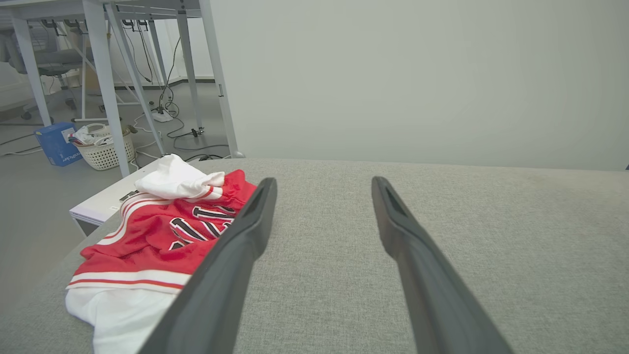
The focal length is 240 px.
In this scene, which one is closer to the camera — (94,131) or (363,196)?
(363,196)

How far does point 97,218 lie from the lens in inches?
24.80

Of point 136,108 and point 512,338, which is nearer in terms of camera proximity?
point 512,338

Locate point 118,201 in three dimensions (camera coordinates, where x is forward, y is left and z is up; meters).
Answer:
(0.685, 0.573, -0.095)

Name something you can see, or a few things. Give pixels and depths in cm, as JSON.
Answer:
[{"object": "garment", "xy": [147, 236], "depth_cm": 26.2}, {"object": "laundry basket", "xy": [105, 147], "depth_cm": 114.4}]

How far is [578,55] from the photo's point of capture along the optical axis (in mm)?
507

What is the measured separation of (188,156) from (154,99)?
145.0 centimetres

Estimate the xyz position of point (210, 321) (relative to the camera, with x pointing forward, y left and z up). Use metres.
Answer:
(0.055, 0.024, -0.035)

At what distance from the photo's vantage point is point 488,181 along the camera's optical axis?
1.310 feet

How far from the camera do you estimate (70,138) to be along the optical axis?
109.7 cm

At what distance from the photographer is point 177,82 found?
2.87 metres

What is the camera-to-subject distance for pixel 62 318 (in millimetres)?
218

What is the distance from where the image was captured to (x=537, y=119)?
23.25 inches

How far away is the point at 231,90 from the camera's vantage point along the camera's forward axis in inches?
26.58

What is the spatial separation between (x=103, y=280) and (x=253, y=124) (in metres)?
0.54

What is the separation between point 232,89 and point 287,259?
0.56 metres

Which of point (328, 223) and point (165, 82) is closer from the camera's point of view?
point (328, 223)

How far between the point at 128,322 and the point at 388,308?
0.23 metres
